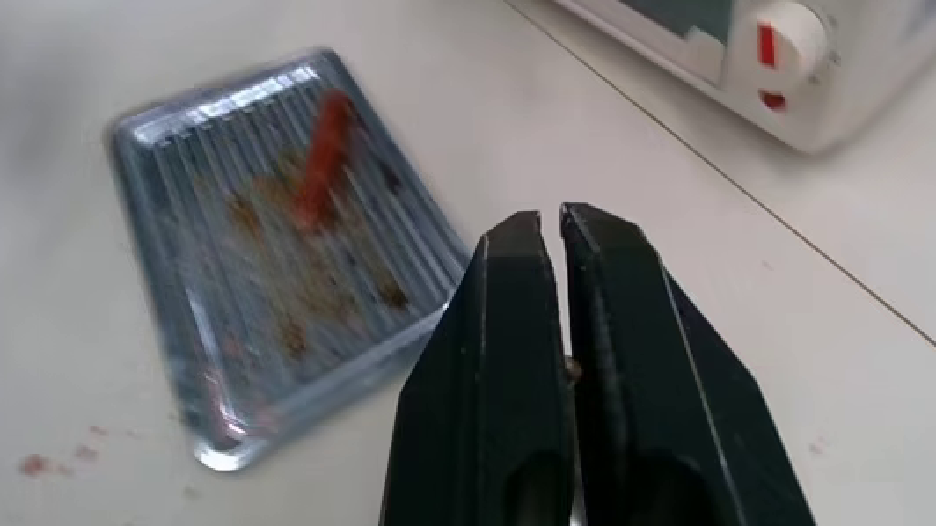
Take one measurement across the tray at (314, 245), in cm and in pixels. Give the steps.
Physical size ≈ 14.2 cm
Edges: (152, 302), (433, 204)
Size in pixels = √((433 − 152)² + (302 − 204)²) = 298 px
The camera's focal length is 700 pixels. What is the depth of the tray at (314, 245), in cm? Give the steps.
Distance from the camera = focal length × physical size / size in pixels = 700 × 14.2 / 298 = 33.4 cm
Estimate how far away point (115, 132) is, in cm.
39.9
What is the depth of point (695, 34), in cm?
34.4
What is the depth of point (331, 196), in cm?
37.0
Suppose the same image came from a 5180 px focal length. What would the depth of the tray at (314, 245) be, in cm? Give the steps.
Distance from the camera = focal length × physical size / size in pixels = 5180 × 14.2 / 298 = 246.8 cm
